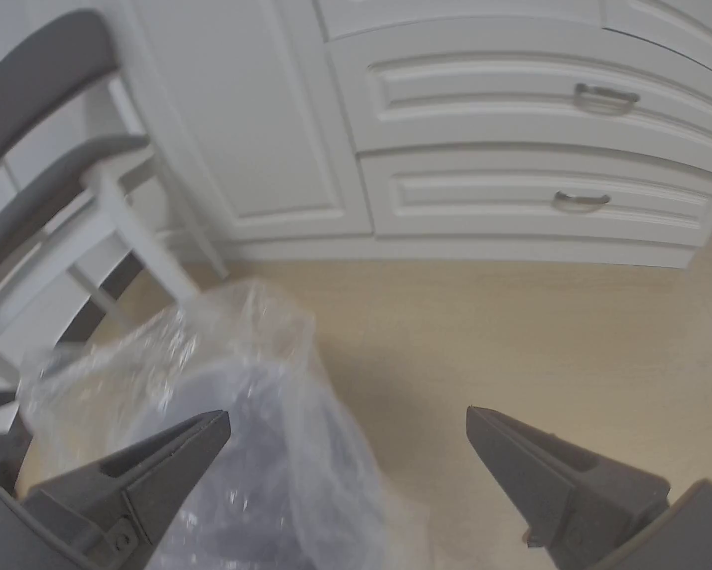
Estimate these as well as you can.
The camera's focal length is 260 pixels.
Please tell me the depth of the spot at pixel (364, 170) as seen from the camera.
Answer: 436 millimeters or so.
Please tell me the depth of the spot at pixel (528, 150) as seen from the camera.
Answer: 336 millimeters or so.
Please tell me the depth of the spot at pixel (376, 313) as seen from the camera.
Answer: 502 millimeters or so.
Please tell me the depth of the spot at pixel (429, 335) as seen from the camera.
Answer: 443 millimeters or so.
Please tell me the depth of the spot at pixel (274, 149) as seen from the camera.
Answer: 438 millimeters or so.
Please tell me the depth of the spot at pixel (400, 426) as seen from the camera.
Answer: 347 millimeters or so.
